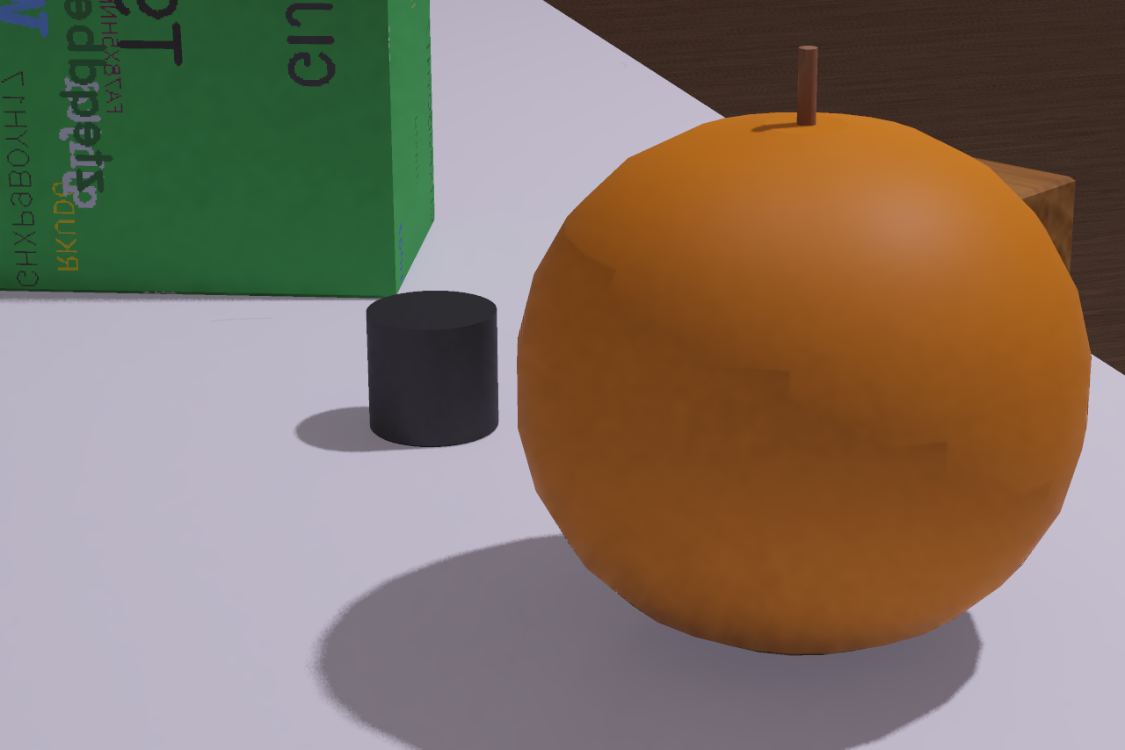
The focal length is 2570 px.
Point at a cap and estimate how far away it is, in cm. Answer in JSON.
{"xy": [432, 368], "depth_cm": 42.2}
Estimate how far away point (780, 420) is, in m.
0.311
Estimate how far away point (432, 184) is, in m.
0.553
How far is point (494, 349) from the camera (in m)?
0.429
